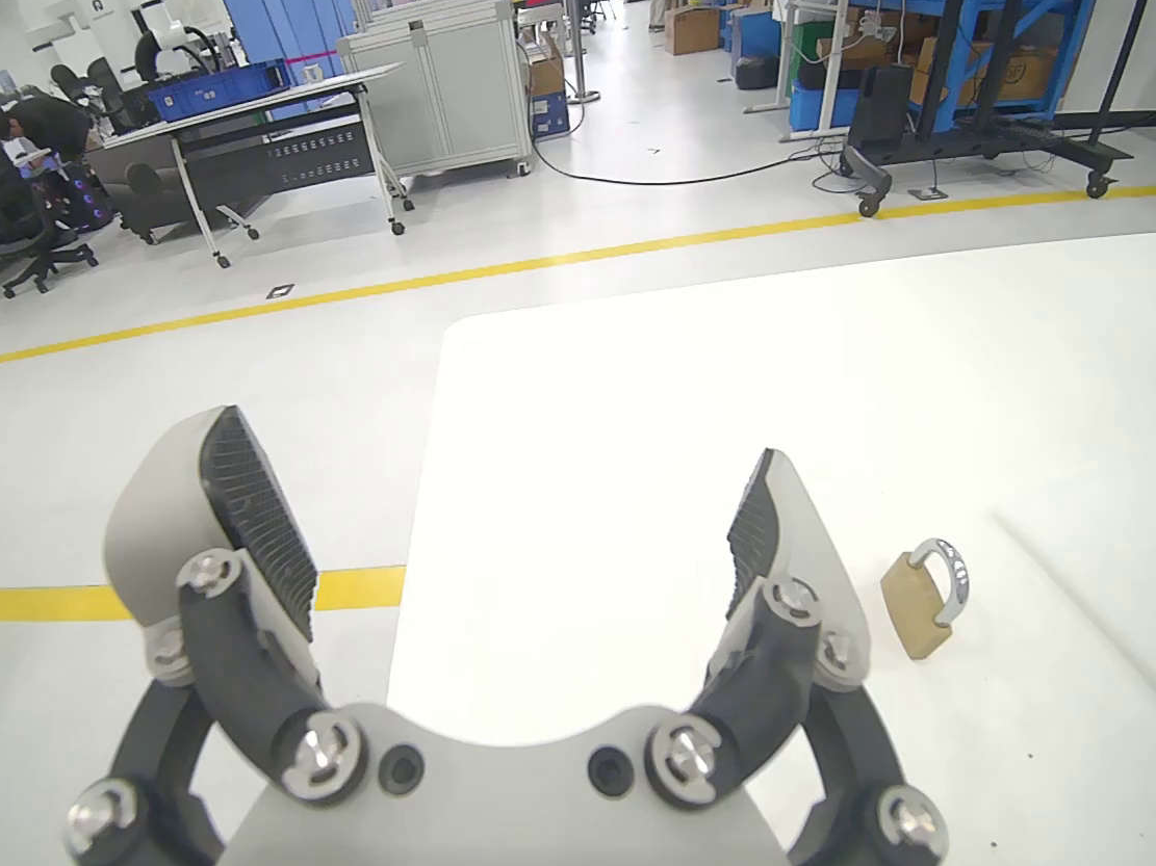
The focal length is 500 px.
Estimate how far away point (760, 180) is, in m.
2.359
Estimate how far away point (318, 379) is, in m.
1.797
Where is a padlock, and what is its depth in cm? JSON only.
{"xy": [922, 615], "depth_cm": 23.2}
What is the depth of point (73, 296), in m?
2.949
